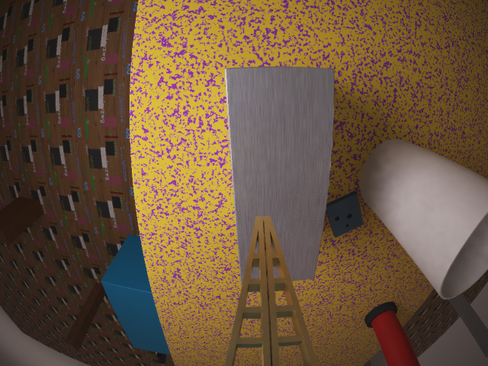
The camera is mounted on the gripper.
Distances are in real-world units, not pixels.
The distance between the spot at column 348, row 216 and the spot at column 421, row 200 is 149 mm.
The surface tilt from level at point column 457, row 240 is 90°.
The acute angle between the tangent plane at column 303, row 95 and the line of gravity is 90°.
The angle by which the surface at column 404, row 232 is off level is 89°.
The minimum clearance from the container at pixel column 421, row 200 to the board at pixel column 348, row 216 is 8 mm.
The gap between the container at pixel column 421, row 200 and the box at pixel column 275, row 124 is 95 mm.
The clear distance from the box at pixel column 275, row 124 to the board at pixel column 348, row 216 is 46 mm.
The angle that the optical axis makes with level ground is 66°.
